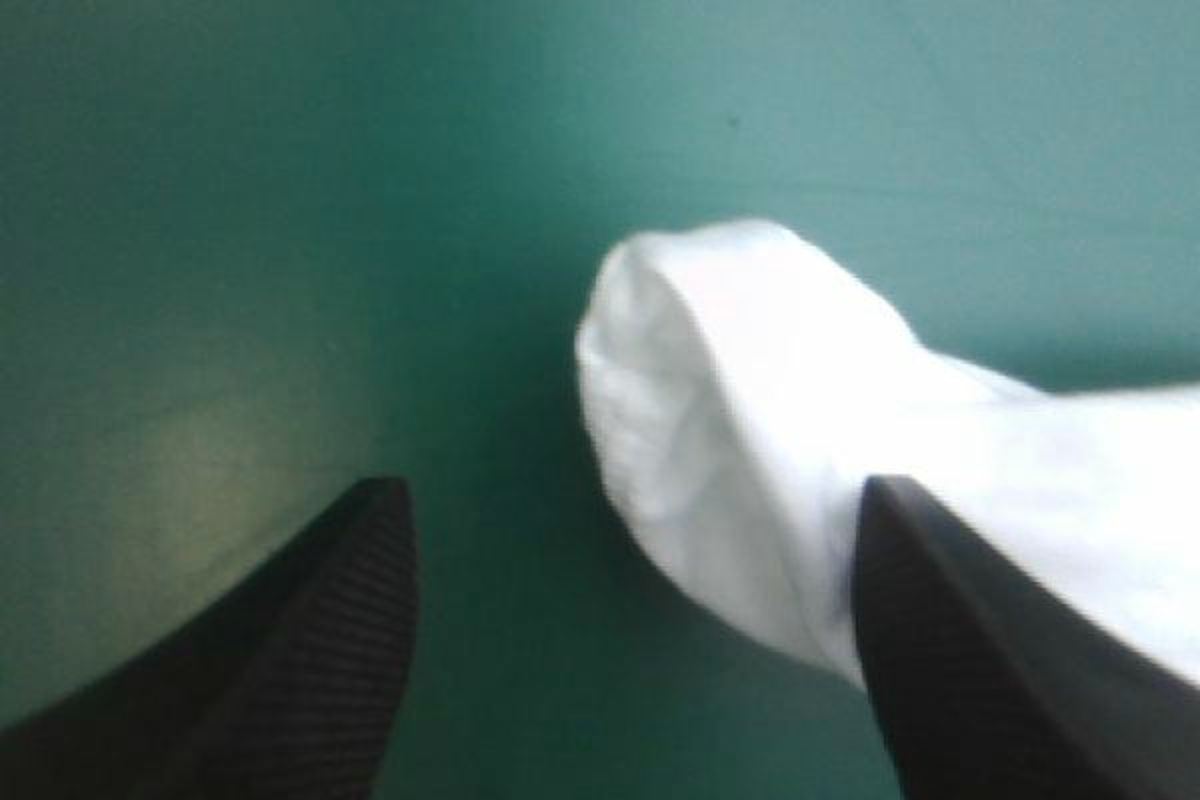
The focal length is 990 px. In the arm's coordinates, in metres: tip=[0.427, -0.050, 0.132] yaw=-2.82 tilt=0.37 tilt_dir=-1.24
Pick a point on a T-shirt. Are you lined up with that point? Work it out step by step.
T-shirt: pixel (741, 399)
Going straight down, the gripper lands at: (643, 510)
Offset right in the picture ≈ 0.013 m
Offset up in the picture ≈ 0.017 m
Picture right, in the arm's axes = (cos(yaw), sin(yaw)) = (cos(-2.82), sin(-2.82)) = (-0.949, -0.316)
Picture up, in the arm's axes = (-sin(yaw), cos(yaw)) = (0.316, -0.949)
Move = offset right × picture right + offset up × picture up = 0.013 × (-0.949, -0.316) + 0.017 × (0.316, -0.949) = (-0.007, -0.020) m
Target = tip + move = (0.427, -0.050) + (-0.007, -0.020) = (0.420, -0.070) m
Length of the move = √((-0.007)² + (-0.020)²) = 0.021 m
Lined up (within 0.02 m)? 0.021 ≥ 0.02, so no
